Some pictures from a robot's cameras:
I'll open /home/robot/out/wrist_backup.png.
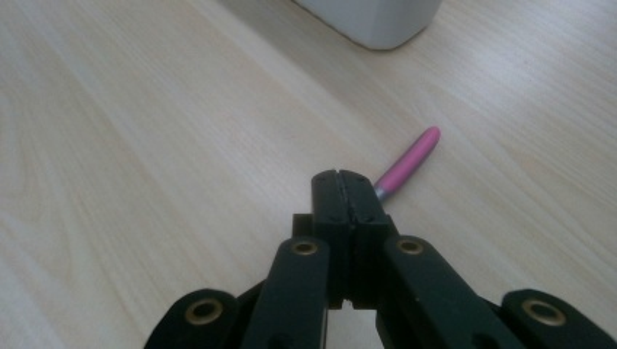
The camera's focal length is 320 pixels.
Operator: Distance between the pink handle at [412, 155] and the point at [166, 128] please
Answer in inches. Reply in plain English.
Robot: My estimate is 4.8in.
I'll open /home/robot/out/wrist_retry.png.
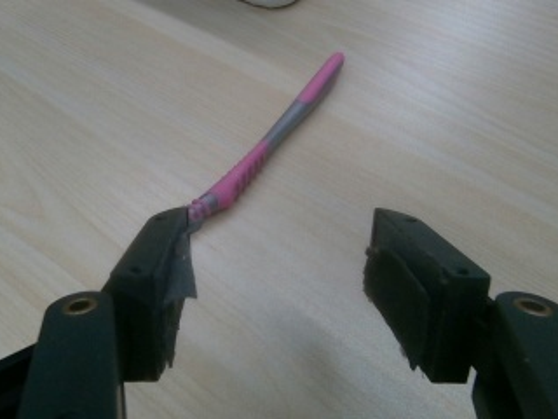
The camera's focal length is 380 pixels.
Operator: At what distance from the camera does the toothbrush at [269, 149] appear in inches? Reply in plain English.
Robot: Estimated at 7.2in.
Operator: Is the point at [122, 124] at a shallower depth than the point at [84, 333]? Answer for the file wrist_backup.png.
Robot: No.
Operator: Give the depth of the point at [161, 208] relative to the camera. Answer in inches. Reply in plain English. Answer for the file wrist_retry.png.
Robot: I'd say 6.5in.
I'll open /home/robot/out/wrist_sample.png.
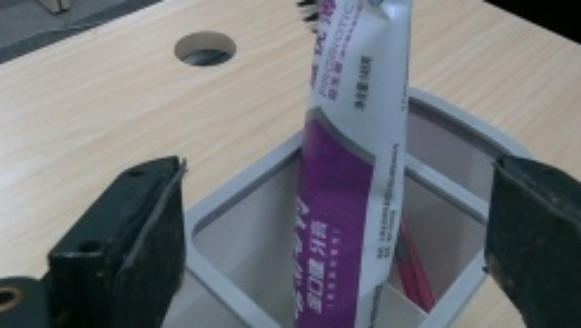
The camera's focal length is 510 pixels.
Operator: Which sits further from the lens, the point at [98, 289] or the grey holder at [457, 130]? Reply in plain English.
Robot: My answer is the grey holder at [457, 130].
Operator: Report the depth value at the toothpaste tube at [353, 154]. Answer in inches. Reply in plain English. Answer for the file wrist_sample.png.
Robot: Its depth is about 6.3in.
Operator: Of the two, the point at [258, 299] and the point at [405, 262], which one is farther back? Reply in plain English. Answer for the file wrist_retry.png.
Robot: The point at [258, 299] is the farther one.
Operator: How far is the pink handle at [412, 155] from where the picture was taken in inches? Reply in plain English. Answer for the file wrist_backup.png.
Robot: Depth: 6.0in.
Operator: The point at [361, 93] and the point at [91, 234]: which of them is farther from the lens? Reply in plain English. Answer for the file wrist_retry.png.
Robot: The point at [361, 93], it's more distant.
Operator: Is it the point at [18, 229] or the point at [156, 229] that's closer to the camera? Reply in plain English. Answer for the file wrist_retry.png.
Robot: Going with the point at [156, 229].
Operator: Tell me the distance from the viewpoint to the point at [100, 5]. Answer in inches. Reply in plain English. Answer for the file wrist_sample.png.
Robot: It's roughly 63.8in from the lens.
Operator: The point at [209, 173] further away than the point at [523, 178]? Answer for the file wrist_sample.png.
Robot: Yes.
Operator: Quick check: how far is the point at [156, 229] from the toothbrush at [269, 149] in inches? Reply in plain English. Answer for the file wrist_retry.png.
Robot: Approximately 4.2in.
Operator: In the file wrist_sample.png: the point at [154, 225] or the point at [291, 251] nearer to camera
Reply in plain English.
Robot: the point at [154, 225]
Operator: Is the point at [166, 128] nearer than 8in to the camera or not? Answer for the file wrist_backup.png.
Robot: Yes.
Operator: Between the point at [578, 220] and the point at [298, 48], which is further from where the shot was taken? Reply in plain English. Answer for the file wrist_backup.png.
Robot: I'd go with the point at [298, 48].
